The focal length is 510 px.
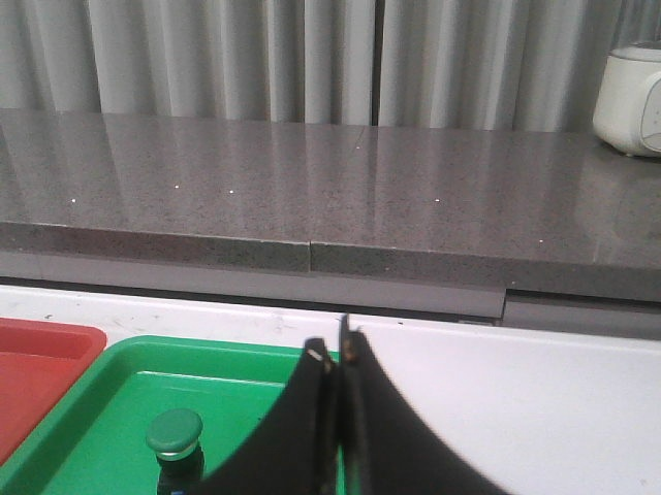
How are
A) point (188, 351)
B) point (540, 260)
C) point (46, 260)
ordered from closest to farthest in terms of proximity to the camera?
point (188, 351), point (540, 260), point (46, 260)

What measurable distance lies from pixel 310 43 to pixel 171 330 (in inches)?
30.02

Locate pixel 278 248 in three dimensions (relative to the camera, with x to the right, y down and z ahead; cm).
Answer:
(-5.7, 1.4, 59.0)

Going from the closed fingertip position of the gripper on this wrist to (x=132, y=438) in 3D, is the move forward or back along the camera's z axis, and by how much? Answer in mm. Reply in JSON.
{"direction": "forward", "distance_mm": 320}

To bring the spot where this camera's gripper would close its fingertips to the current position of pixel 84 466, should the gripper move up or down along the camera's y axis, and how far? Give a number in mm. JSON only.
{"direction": "down", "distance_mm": 151}

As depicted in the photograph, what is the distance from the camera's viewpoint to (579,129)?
3.548 ft

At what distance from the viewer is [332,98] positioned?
1188 mm

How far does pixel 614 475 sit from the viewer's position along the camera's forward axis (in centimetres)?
40.8

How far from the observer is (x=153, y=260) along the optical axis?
2.053 ft

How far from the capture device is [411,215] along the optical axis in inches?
26.09

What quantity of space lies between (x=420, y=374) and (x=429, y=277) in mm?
112

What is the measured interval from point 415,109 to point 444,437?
0.864 metres

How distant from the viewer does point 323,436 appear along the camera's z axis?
76mm

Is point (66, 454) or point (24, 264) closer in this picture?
point (66, 454)

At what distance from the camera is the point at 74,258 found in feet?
2.141

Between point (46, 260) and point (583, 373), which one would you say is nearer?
point (583, 373)

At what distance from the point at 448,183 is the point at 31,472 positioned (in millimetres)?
626

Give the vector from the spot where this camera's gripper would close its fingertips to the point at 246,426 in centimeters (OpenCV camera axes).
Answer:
(-7.4, 13.7, 33.5)

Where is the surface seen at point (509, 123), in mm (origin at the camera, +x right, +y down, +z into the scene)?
(407, -251, 1141)

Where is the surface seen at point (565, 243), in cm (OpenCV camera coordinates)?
(27.3, 0.9, 58.6)

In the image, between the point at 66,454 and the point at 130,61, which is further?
the point at 130,61

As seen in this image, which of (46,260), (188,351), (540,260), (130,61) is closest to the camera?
(188,351)

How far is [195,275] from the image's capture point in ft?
2.098

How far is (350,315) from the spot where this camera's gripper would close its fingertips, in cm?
50.4

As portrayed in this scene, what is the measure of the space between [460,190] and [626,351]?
0.997 feet

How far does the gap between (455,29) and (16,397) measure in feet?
3.248

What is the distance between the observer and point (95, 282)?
0.668 m
